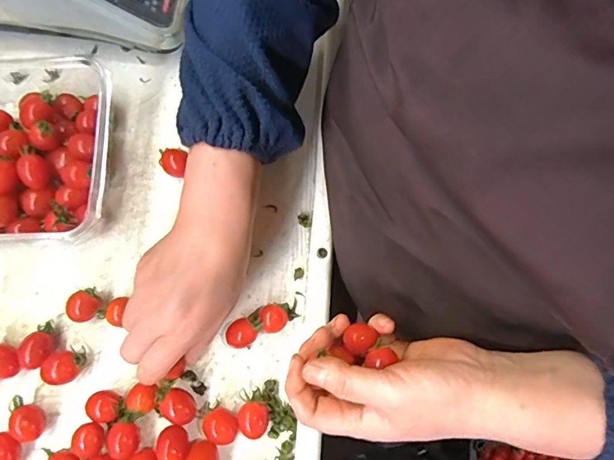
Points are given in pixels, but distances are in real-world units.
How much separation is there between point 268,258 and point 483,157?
0.243 metres

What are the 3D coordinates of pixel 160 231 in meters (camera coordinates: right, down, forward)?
(-0.137, 0.001, 0.419)

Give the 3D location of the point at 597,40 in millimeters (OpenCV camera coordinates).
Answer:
(104, -68, 160)

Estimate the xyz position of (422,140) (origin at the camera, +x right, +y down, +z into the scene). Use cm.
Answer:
(6.1, -4.8, 23.8)

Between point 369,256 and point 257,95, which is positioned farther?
point 369,256

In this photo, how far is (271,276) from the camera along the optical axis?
409 mm

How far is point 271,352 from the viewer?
1.280ft

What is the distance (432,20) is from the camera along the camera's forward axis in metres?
0.216

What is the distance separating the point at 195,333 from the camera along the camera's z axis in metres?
0.332

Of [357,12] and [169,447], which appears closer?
[357,12]

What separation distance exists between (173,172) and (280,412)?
0.234 metres

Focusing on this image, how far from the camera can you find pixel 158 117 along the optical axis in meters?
0.448

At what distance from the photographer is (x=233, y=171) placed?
1.096ft

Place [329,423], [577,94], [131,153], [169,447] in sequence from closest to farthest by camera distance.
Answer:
[577,94]
[329,423]
[169,447]
[131,153]

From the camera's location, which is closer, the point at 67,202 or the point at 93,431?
the point at 93,431

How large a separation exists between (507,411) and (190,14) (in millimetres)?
347

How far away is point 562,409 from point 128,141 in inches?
16.53

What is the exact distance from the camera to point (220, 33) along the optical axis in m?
0.320

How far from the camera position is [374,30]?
296mm

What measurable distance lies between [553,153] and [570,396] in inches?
6.80

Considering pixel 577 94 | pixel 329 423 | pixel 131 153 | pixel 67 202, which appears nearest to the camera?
pixel 577 94

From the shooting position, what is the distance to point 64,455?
13.91 inches

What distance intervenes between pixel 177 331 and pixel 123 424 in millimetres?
99
